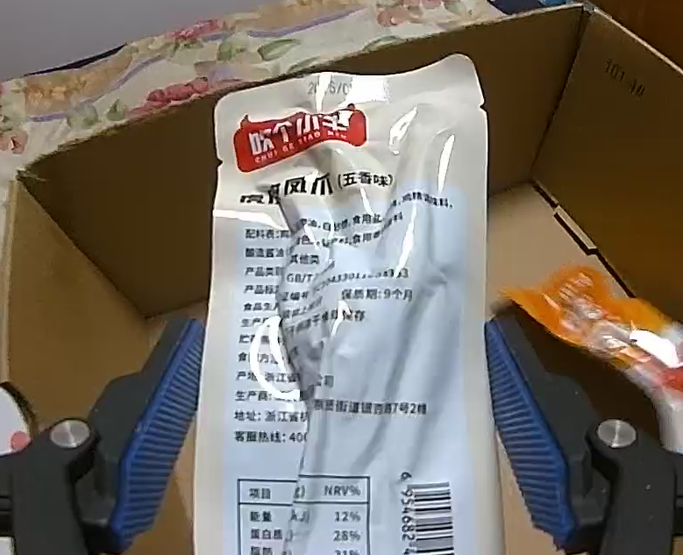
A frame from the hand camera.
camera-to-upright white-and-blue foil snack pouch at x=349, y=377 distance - 10.1 centimetres.
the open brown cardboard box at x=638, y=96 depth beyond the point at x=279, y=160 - 10.0 centimetres.
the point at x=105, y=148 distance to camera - 21.3 centimetres.
